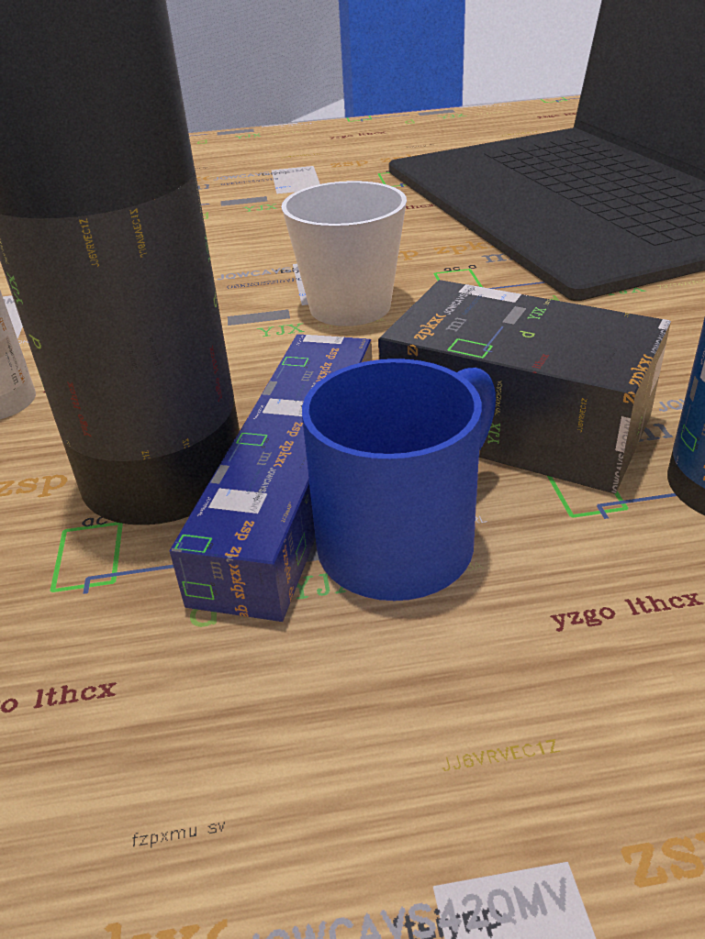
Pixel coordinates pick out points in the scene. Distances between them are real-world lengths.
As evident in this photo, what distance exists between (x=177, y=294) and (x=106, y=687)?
164mm

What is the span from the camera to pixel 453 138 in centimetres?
87.9

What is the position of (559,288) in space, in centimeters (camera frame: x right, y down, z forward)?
(14.7, -12.9, 56.5)

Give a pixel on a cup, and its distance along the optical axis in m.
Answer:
(348, 251), 0.504 m

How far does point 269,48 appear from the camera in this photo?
4183 mm

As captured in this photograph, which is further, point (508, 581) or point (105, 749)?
point (508, 581)

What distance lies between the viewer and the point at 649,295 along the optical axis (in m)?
0.559

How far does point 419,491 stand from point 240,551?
0.077 metres

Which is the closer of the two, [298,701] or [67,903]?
[67,903]

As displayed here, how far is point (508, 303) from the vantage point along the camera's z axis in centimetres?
43.1

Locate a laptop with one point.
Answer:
(598,171)

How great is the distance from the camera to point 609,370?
372mm

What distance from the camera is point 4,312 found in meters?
0.457

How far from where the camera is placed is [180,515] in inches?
15.52

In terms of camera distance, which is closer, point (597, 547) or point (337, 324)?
point (597, 547)

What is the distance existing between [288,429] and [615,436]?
0.511 feet

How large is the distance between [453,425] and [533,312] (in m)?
0.105

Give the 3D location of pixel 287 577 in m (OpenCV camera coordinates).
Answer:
(-0.028, 0.046, 0.338)

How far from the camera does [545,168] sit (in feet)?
2.446
